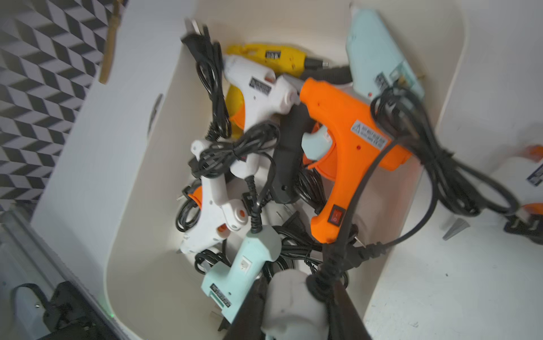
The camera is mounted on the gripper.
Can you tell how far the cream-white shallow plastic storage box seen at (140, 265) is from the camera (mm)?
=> About 217 mm.
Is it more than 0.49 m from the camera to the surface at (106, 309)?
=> No.
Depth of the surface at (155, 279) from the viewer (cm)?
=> About 22.6 cm.
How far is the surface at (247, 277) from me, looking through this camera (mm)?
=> About 196 mm.
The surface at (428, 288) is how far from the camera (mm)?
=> About 194 mm.
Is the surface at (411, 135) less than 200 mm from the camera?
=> Yes.
